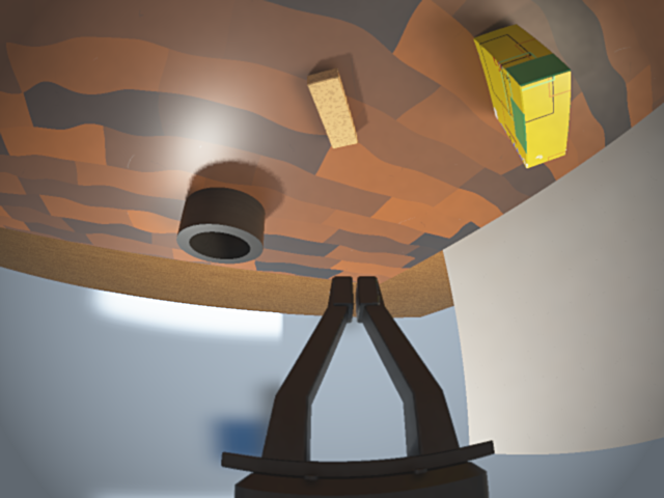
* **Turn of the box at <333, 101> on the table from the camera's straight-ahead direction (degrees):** 13
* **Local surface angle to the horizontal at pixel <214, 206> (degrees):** 90
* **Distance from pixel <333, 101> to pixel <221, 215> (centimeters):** 16.3
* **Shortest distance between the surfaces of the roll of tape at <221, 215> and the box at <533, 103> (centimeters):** 26.7
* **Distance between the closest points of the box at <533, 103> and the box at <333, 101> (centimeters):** 10.4
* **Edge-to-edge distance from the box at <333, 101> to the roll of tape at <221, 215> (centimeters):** 12.1
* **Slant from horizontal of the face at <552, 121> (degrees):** 0
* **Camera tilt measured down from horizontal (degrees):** 25
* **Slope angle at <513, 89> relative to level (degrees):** 90
